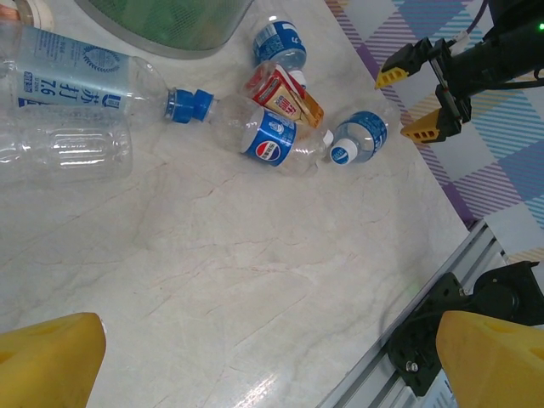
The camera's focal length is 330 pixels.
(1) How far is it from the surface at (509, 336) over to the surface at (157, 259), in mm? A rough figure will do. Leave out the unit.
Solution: 266
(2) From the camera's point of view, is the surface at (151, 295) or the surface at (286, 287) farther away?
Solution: surface at (286, 287)
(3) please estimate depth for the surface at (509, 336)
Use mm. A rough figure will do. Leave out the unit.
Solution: 74
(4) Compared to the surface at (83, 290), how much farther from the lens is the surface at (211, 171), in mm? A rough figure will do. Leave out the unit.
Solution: 105
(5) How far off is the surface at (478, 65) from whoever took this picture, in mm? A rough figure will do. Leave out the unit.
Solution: 393
